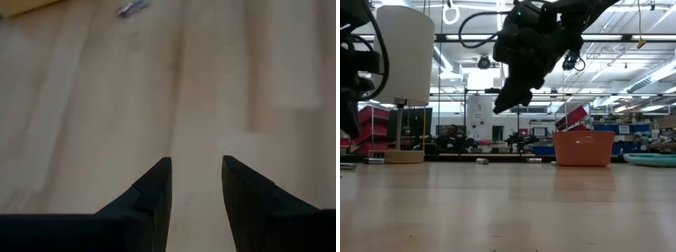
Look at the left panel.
- Which object, the spot at pixel column 290, row 26 or the spot at pixel column 306, row 149, has more distance to the camera? Return JSON.
- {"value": "spot at pixel column 290, row 26"}
- I need to know which of the spot at pixel column 36, row 155 and the spot at pixel column 314, row 185 is farther from the camera. Return JSON.
- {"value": "spot at pixel column 36, row 155"}
- Check if the spot at pixel column 315, row 166 is closer to camera than the spot at pixel column 231, row 100. Return JSON.
- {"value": true}
- Work out how far the spot at pixel column 275, row 181 is from the spot at pixel column 36, row 155. In cm, please. Return JSON.
- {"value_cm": 25.5}
- How far off is the spot at pixel column 314, row 185 from the spot at pixel column 315, row 166 in cm? Return JSON.
- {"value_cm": 1.6}
